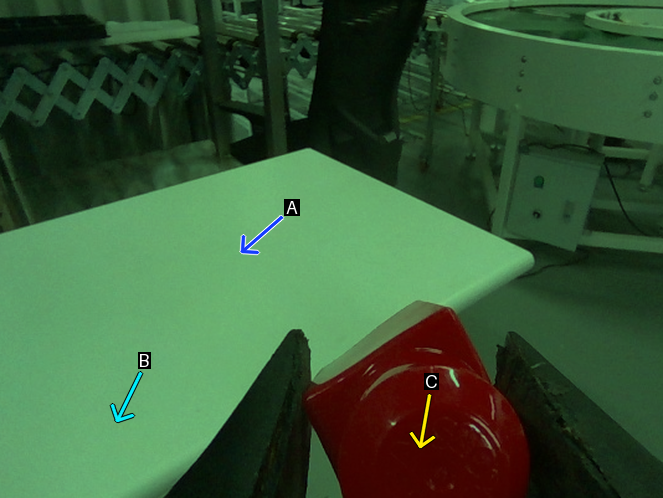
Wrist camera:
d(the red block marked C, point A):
58.8 centimeters.
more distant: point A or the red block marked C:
Point A.
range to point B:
41.6 centimeters.
